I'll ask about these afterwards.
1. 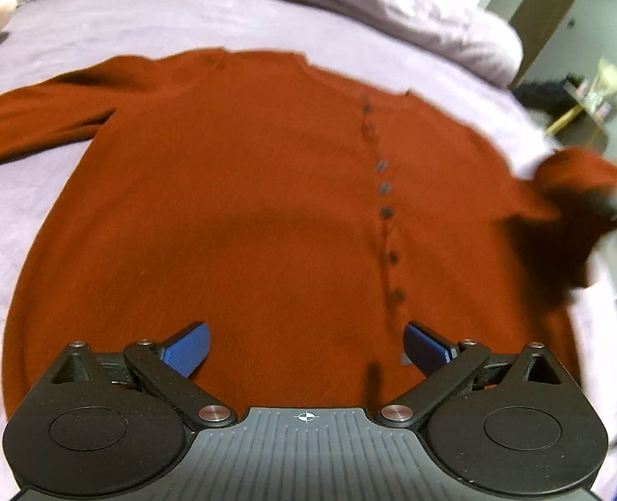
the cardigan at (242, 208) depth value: 20 cm.
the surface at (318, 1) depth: 60 cm.
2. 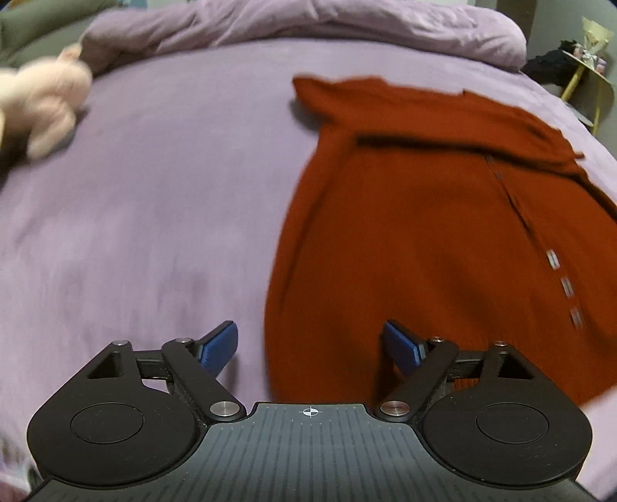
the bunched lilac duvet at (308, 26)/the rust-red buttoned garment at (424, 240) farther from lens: The bunched lilac duvet.
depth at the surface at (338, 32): 66 cm.
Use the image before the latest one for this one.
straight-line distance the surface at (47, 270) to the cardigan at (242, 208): 13 cm.
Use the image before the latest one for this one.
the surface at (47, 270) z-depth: 13 cm.
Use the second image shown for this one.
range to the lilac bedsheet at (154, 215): 23 cm.
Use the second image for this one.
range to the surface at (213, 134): 32 cm.
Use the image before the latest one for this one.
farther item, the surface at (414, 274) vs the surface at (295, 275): The surface at (414, 274).
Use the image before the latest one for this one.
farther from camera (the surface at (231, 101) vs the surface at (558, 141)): The surface at (558, 141).
